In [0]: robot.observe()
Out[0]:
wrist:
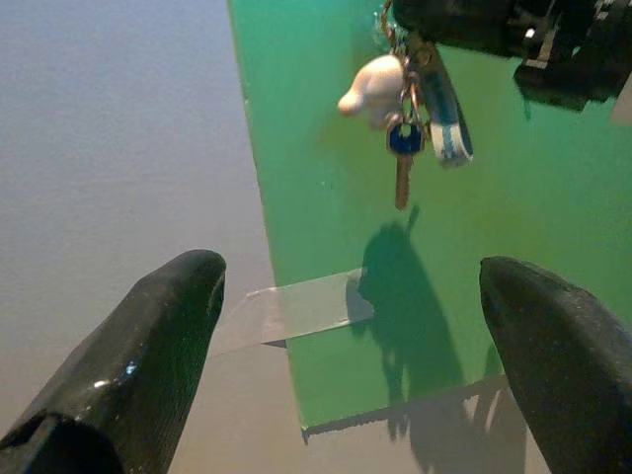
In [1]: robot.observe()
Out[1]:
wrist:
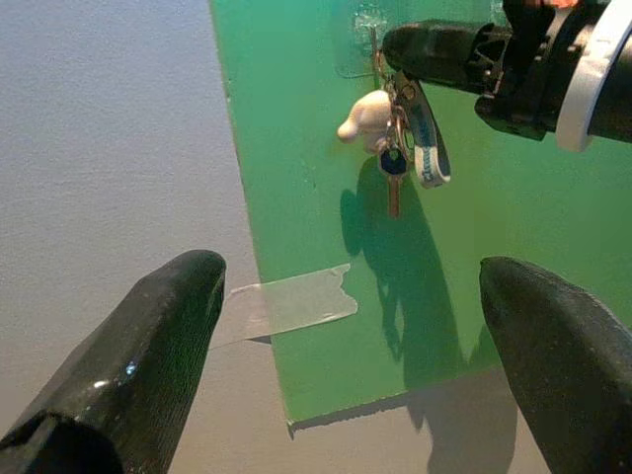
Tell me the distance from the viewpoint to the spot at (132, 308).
70 mm

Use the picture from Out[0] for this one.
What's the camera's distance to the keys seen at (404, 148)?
219 mm

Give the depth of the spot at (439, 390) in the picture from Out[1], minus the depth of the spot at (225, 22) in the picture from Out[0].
146 mm

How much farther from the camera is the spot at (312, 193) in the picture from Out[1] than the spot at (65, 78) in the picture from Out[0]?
57 mm

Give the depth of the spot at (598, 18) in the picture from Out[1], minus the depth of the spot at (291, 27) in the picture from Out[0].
-94 mm

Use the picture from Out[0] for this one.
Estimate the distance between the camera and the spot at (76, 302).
282 mm

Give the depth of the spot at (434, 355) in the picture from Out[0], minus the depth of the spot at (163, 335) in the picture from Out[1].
294 mm

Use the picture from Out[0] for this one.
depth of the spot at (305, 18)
252 mm

